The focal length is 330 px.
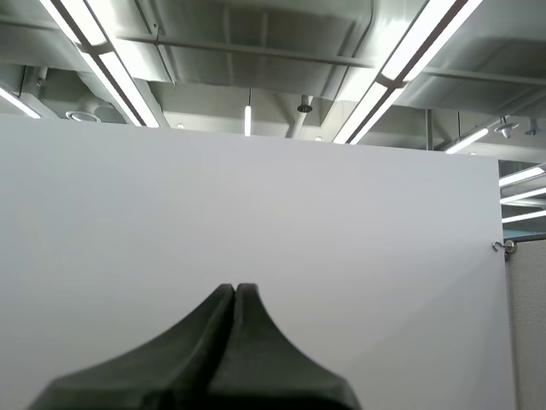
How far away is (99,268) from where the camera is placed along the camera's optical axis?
1.585 ft

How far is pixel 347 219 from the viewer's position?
0.525 m

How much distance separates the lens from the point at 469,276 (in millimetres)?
530

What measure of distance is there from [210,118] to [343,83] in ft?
6.007

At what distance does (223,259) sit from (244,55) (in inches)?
74.40

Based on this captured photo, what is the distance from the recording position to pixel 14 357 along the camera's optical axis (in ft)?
1.498

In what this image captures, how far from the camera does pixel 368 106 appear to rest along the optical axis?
2.243 metres

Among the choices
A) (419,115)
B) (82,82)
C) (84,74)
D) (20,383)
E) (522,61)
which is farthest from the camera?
(419,115)

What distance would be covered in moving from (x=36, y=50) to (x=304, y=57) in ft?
6.053

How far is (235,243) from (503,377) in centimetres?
46.4

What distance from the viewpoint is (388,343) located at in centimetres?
50.1

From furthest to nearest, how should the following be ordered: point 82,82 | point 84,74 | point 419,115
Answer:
point 419,115
point 82,82
point 84,74

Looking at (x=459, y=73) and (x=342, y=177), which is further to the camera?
(x=459, y=73)

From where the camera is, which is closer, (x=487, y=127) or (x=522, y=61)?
(x=522, y=61)

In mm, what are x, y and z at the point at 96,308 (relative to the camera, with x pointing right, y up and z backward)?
(-258, -145, -475)

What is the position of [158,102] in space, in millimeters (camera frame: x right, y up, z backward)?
(-1259, 1135, -3547)

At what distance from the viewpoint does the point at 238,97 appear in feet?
10.942

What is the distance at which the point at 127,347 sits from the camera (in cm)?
46.9

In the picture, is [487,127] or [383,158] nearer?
[383,158]

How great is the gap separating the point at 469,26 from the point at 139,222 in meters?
1.965

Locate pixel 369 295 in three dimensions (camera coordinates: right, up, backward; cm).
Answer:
(14.7, -13.6, -51.1)

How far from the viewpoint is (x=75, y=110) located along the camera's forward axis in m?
3.077

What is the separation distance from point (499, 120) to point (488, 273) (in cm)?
271.5
